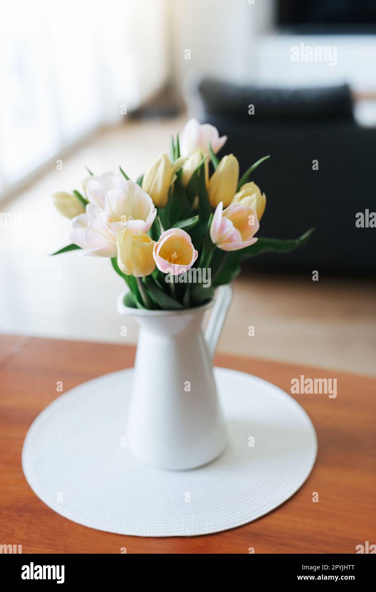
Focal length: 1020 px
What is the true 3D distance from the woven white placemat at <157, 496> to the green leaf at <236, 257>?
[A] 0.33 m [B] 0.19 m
A
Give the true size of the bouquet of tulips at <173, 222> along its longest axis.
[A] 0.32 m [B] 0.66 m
A
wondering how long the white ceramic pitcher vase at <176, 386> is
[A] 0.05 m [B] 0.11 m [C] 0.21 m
C
